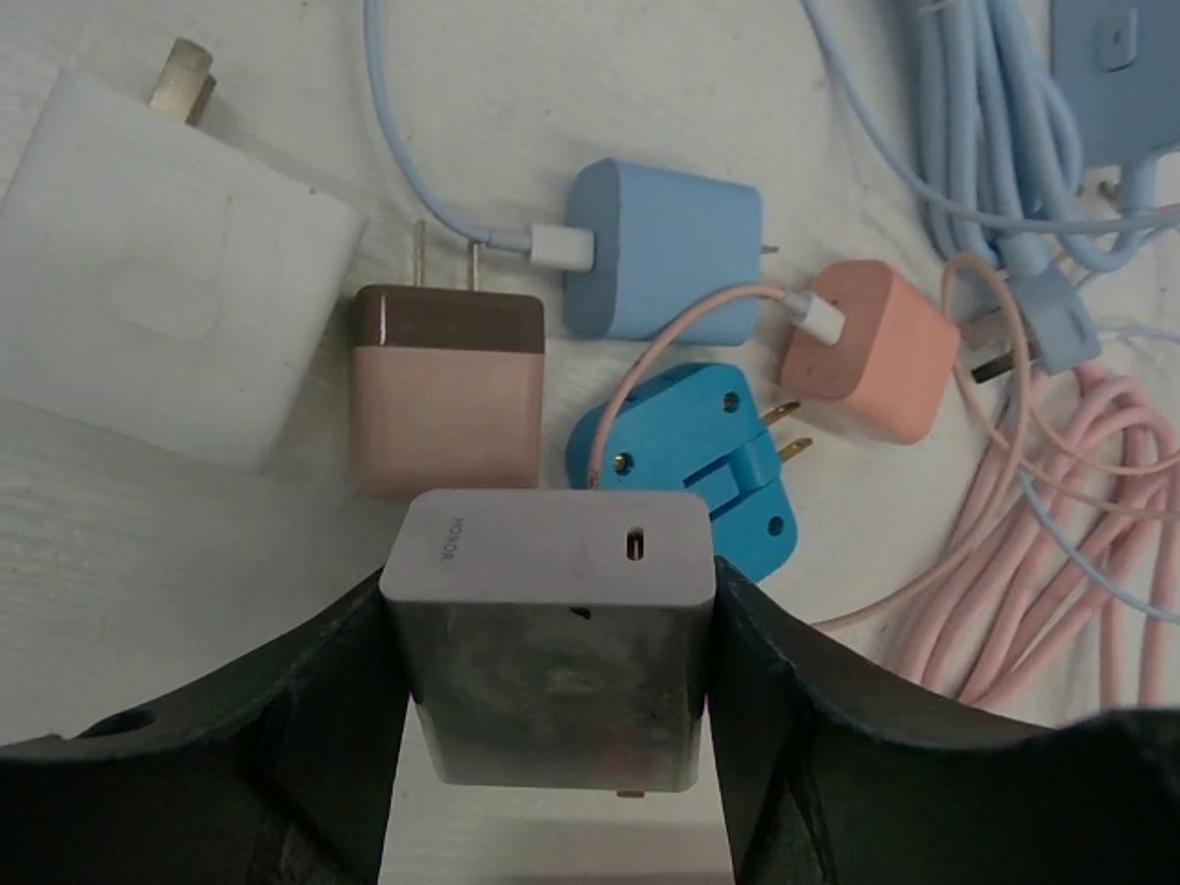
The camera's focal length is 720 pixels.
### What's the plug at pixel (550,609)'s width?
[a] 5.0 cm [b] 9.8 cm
a

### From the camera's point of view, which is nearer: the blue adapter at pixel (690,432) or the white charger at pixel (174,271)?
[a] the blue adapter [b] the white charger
b

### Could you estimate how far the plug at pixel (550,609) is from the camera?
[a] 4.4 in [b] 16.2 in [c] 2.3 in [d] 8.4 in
a

